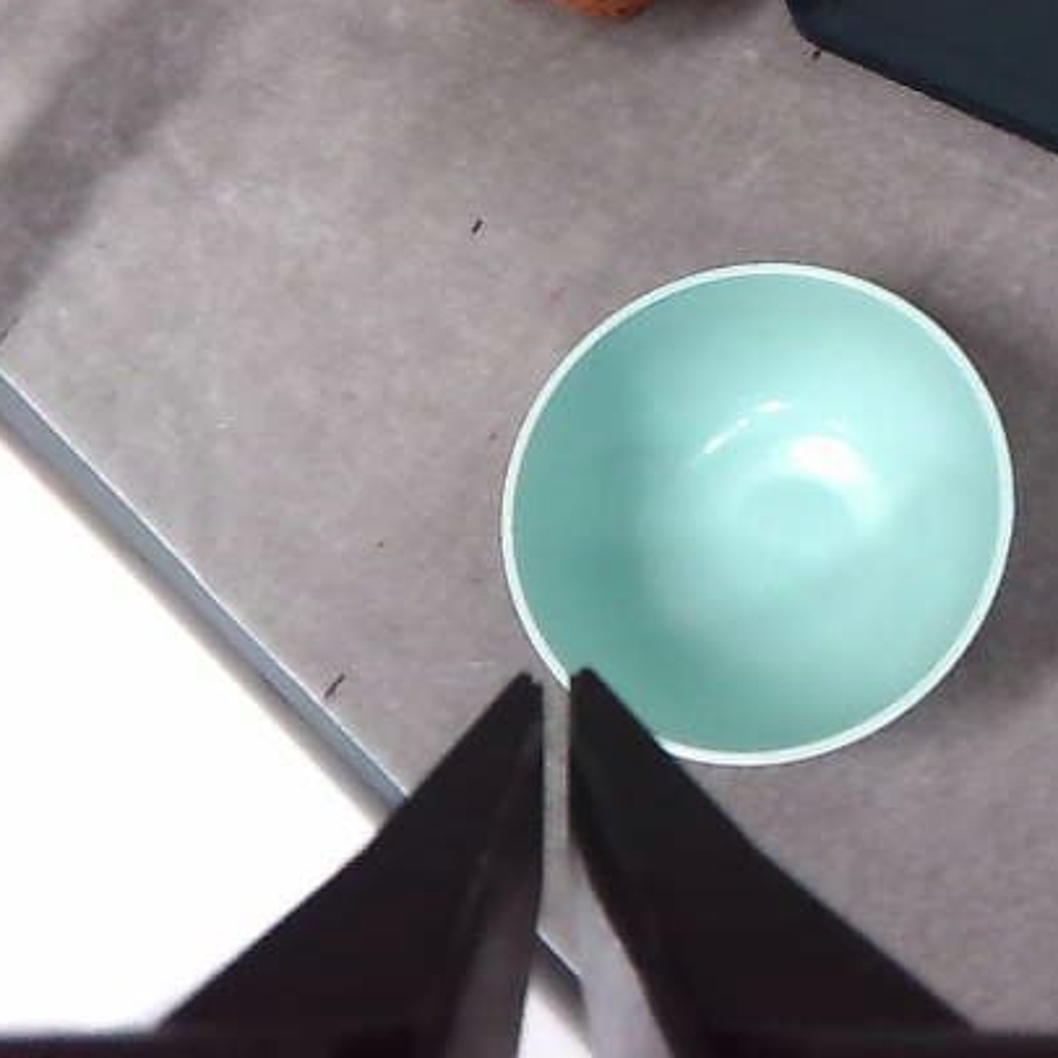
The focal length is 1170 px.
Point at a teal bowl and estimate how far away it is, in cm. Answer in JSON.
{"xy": [762, 506], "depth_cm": 32.7}
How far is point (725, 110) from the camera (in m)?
0.37
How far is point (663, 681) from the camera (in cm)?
29.7
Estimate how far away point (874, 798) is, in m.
0.30
